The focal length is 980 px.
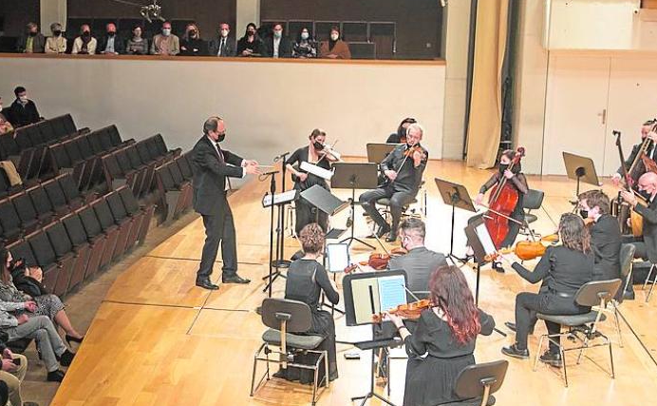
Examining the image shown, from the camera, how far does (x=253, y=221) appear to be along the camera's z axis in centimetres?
1008

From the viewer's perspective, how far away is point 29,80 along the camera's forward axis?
13783 mm

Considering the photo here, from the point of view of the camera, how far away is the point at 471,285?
807 cm

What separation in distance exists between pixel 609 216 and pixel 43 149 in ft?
22.3

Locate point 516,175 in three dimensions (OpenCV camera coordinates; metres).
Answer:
(1.55, -0.23, 8.39)

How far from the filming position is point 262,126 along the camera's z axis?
13782 millimetres

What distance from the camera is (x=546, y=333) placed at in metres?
7.12

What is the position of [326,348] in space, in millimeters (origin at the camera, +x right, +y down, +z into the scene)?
(-19, 887, 6101)

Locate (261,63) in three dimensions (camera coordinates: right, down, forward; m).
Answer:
(-0.93, -1.95, 13.64)

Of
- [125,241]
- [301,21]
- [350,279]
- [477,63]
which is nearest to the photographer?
[350,279]

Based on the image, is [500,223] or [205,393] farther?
[500,223]

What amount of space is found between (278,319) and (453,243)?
3733 millimetres

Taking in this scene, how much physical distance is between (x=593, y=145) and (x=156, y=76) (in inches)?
236

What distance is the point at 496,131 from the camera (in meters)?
13.4

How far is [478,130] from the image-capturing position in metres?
13.4

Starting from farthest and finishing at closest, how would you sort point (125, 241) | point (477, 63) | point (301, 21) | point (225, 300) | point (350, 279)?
point (301, 21) > point (477, 63) > point (125, 241) > point (225, 300) > point (350, 279)

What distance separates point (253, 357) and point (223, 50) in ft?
26.4

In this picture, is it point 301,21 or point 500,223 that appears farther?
point 301,21

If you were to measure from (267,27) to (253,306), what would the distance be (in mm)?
8591

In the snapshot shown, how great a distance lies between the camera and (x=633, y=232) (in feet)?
28.2

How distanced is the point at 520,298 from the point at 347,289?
5.11 ft

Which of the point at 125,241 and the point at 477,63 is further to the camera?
the point at 477,63

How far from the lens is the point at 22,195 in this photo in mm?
8986
